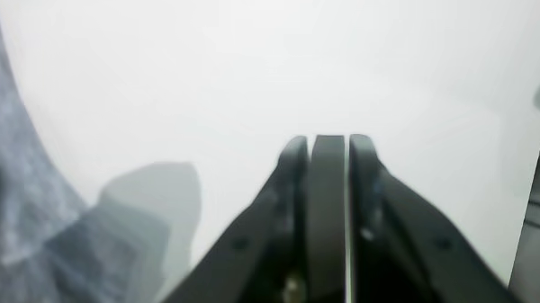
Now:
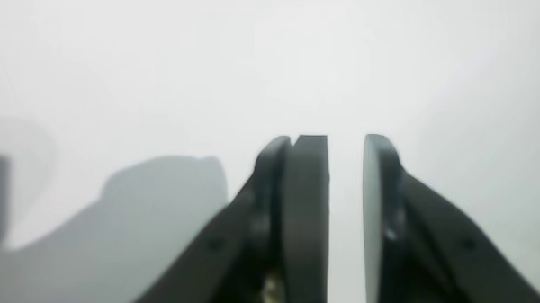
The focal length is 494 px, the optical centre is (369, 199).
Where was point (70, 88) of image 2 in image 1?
out of view
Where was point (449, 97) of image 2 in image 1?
out of view
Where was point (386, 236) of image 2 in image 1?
on the gripper
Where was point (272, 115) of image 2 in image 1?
out of view
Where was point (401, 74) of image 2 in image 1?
out of view
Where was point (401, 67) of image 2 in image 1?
out of view
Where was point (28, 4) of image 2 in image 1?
out of view
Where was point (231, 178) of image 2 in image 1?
out of view
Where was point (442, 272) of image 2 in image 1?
on the gripper
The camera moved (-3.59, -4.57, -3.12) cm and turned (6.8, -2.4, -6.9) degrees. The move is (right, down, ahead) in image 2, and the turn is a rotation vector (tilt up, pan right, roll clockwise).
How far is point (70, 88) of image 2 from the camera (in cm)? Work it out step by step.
Match in image 1: out of view, so can't triangulate
Depth ≈ 14.9 cm
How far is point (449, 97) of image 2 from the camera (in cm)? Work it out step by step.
Match in image 1: out of view, so can't triangulate
Depth ≈ 24.2 cm
